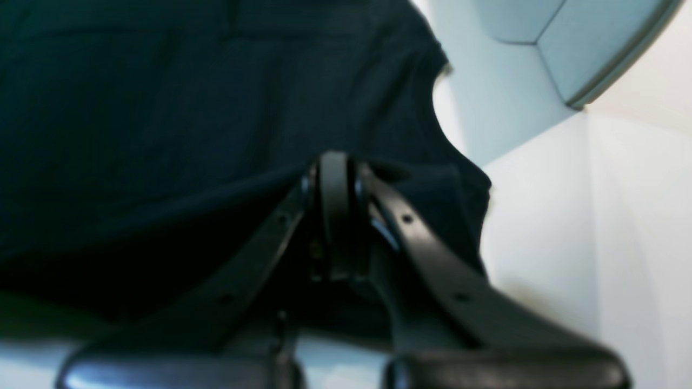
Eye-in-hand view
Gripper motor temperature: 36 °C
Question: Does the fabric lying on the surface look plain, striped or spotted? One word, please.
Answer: Plain

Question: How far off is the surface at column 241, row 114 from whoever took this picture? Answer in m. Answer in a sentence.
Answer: From the viewpoint of this photo, the surface at column 241, row 114 is 0.275 meters away.

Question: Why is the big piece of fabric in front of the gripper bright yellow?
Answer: It's very dark, not yellow.

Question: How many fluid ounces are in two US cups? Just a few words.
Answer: 16 US fluid ounces

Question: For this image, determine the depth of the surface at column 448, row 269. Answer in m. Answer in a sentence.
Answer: Seen from the camera, the surface at column 448, row 269 lies at a depth of 0.065 meters.

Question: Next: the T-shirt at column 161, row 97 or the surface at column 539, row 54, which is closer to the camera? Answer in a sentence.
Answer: In the comparison between the T-shirt at column 161, row 97 and the surface at column 539, row 54, the closer to the camera is the T-shirt at column 161, row 97.

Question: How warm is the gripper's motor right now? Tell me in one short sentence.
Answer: The gripper motor is at 36 °C.

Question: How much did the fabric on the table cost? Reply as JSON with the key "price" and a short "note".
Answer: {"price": null, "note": "The photo can't show what the fabric cost."}

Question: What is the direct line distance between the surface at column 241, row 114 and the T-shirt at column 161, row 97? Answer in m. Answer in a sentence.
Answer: From the surface at column 241, row 114 to the T-shirt at column 161, row 97 it is 0.075 meters.

